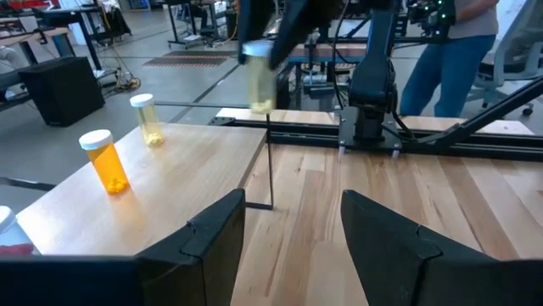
<question>If a strip of tape covers one side edge of the picture far enough to hide the orange bottle at 107,161 but not the white cap at 257,48, which edge is it on: right or left?</question>
<answer>left</answer>
<question>Setting something down next to the orange bottle at 107,161 but not between the white cap at 257,48 and the orange bottle at 107,161, which side of the orange bottle at 107,161 should it go, left or right?</question>
<answer>left</answer>
